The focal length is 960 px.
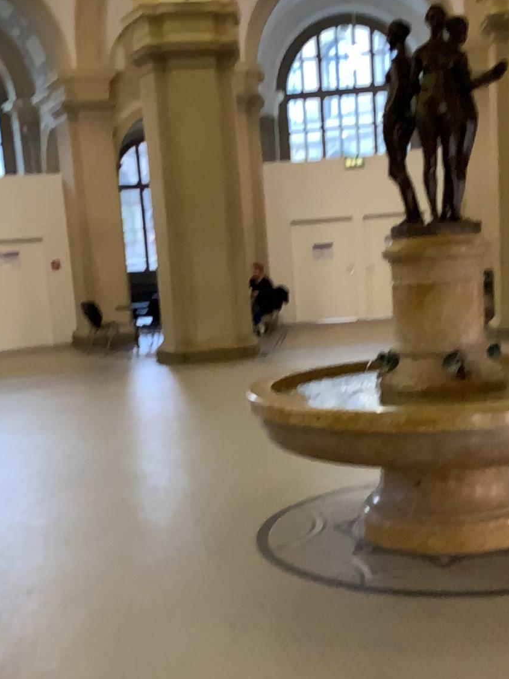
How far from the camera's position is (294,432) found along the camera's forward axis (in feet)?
14.1

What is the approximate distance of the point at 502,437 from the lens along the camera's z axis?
12.8 ft

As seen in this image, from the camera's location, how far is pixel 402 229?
4683 millimetres

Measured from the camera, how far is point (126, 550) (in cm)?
488

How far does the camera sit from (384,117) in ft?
15.8

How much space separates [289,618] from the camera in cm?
384

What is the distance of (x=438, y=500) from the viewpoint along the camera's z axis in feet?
15.0

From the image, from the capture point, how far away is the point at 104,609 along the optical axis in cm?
408

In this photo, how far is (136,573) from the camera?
453 centimetres
